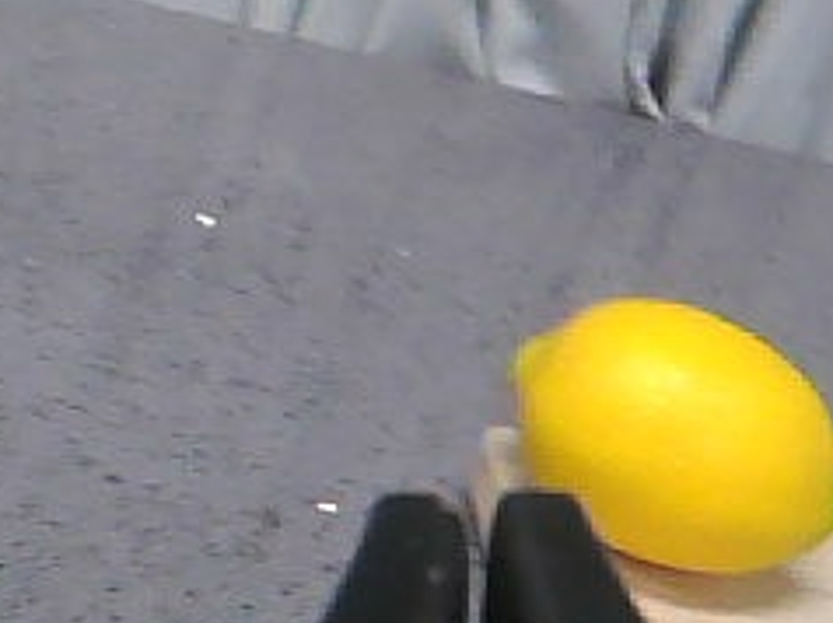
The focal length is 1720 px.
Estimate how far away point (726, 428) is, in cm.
41.6
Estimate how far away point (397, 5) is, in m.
0.78
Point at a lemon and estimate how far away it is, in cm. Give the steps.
Position in the image: (701, 449)
Edges: (556, 330), (809, 545)
Apparent size = sqrt((809 - 556)**2 + (545 - 330)**2) = 332 px
Real size ~ 8.1 cm
Depth = focal length * real size / apparent size = 1720 * 8.1 / 332 = 42.0 cm
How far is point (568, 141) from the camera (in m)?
0.77
